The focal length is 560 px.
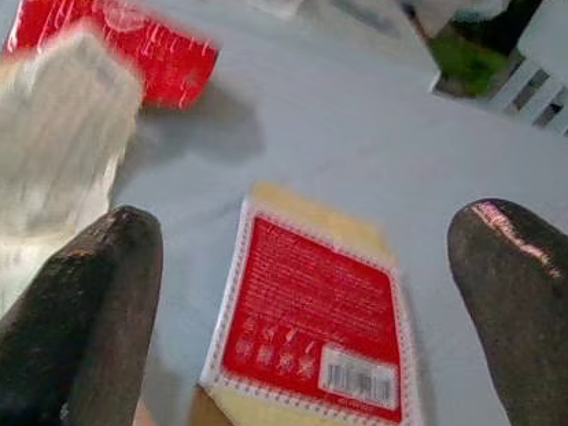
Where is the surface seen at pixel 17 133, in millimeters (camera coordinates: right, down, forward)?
(-105, -31, 215)

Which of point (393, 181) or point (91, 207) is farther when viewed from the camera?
point (393, 181)

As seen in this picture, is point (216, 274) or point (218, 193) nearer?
point (216, 274)

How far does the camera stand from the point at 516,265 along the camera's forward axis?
0.083m

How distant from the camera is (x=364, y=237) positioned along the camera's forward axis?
0.288 metres

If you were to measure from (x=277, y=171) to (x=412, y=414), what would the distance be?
145mm

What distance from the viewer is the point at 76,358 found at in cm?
6.0

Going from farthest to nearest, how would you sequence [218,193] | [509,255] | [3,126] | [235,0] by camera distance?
1. [235,0]
2. [218,193]
3. [3,126]
4. [509,255]

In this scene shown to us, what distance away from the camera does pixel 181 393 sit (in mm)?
195

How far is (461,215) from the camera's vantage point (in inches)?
4.08

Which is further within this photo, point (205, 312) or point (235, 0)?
point (235, 0)

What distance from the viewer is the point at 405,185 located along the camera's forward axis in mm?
356

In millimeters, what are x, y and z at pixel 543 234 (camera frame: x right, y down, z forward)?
(39, 3, 84)

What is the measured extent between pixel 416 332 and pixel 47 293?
0.224 m

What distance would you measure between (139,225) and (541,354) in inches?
2.45

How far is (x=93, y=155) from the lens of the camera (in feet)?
0.788

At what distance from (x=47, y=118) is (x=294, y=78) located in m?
0.208

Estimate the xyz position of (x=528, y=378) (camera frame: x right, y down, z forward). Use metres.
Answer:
(0.034, 0.023, 0.079)

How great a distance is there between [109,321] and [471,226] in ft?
0.207

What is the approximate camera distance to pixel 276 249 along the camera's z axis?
243 millimetres

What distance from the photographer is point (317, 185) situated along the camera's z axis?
0.315 m

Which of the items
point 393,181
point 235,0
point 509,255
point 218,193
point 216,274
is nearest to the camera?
point 509,255

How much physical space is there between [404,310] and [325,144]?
0.132 meters
